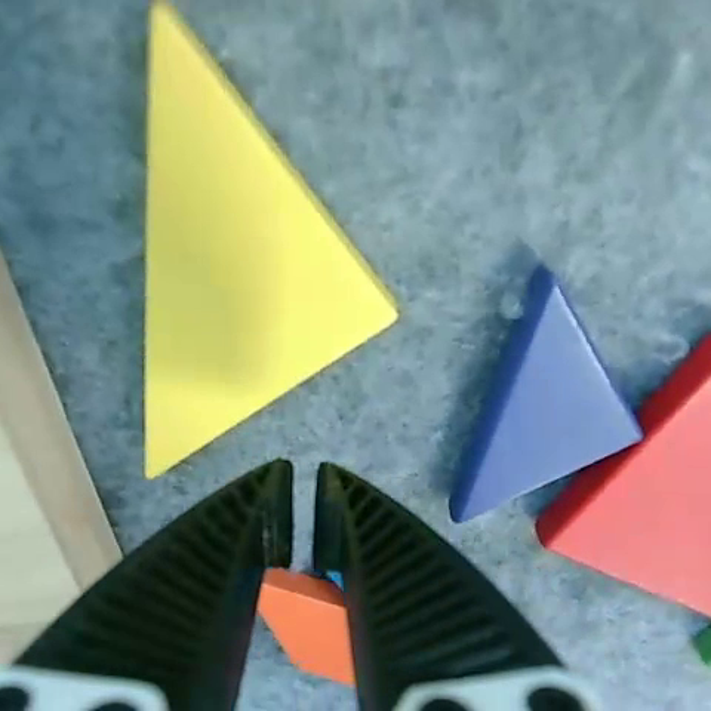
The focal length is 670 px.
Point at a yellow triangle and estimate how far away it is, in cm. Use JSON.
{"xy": [262, 292], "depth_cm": 12.7}
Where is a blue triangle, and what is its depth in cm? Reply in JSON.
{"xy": [554, 415], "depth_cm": 14.3}
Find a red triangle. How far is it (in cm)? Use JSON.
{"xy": [653, 517], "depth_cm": 15.8}
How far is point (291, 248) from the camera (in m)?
0.123
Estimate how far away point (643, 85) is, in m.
0.118
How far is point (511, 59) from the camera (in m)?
0.116
